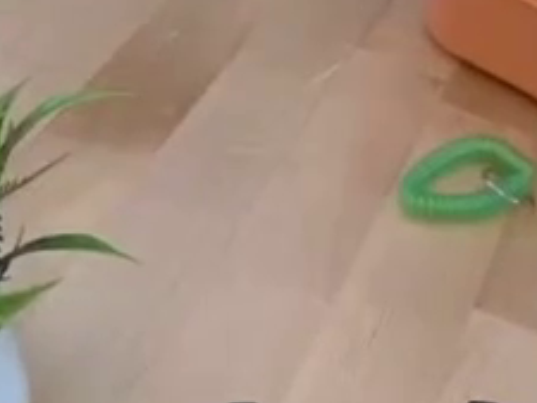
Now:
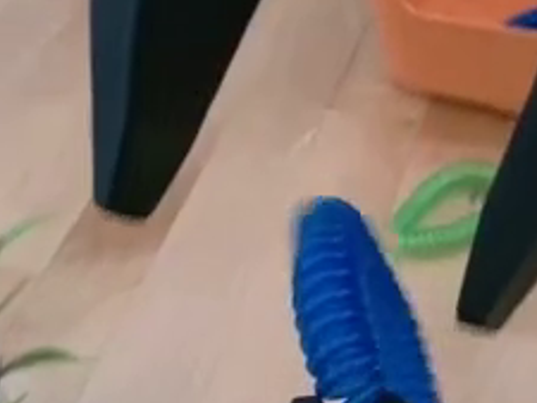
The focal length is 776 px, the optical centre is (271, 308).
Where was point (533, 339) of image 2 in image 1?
[515, 323]
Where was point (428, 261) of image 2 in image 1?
[430, 225]
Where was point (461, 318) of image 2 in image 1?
moved
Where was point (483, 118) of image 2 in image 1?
[509, 96]
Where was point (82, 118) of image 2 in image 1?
out of view
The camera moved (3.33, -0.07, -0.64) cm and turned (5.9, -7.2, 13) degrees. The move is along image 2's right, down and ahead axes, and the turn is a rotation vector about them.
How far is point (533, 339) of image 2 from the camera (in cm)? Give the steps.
Same point in image 1: (515, 323)
Lens distortion: small
Corrected for the turn = (515, 323) rotated by (-5.9, 7.2, -13) degrees = (634, 336)
Shift in x = 634 − 533 = 101 px
Pixels from centre = 634 − 271 = 363 px
Depth = (focal length × move right − pixels from centre × move ahead) / shift = (776 × 3.33 − 363 × (-0.64)) / 101 = (2584.08 − (-232.32)) / 101 = 2816.4 / 101 = 27.9 cm
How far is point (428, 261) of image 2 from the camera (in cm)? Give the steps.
Same point in image 1: (430, 225)
Lens distortion: small
Corrected for the turn = (430, 225) rotated by (-5.9, 7.2, -13) degrees = (518, 258)
Shift in x = 518 − 428 = 90 px
Pixels from centre = 518 − 271 = 247 px
Depth = (focal length × move right − pixels from centre × move ahead) / shift = (776 × 3.33 − 247 × (-0.64)) / 90 = (2584.08 − (-158.08)) / 90 = 2742.16 / 90 = 30.5 cm
